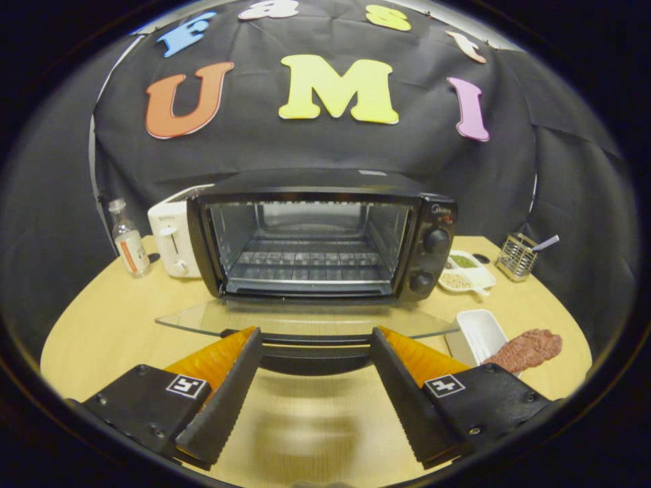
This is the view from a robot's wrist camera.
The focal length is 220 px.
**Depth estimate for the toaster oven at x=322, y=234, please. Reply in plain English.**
Measured from the camera, the toaster oven at x=322, y=234 is 18.3 in away.

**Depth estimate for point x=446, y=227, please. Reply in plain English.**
Measured from the camera, point x=446, y=227 is 9.7 in away.

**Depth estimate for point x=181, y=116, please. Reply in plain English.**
Measured from the camera, point x=181, y=116 is 17.2 in away.

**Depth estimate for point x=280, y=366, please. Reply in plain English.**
Measured from the camera, point x=280, y=366 is 5.3 in away.

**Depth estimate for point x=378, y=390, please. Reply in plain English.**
Measured from the camera, point x=378, y=390 is 7.4 in away.

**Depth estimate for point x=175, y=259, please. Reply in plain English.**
Measured from the camera, point x=175, y=259 is 13.1 in away.

